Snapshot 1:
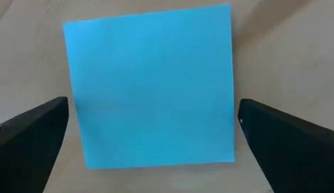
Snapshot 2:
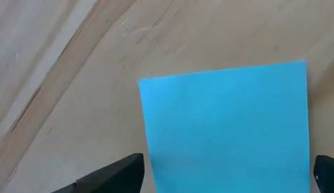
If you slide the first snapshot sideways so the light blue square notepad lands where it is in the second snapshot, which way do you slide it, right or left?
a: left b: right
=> b
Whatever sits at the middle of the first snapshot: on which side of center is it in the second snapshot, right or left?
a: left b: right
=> b
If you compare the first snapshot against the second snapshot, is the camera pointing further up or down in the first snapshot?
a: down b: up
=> a
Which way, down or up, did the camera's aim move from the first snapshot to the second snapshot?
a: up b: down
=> a
